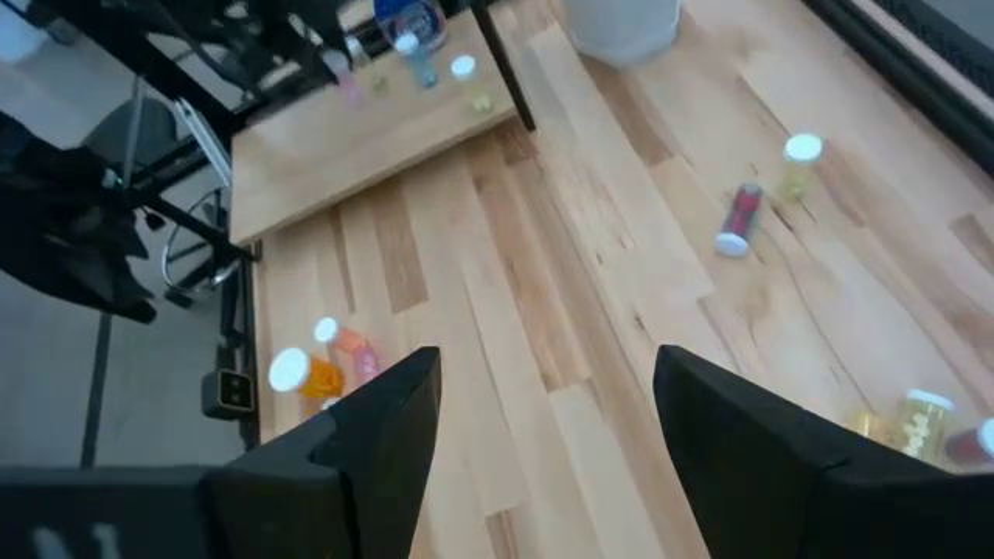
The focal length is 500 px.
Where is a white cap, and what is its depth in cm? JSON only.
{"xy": [291, 364], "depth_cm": 49.1}
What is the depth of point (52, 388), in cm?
202.5
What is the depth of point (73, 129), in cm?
274.3
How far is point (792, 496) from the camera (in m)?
0.061
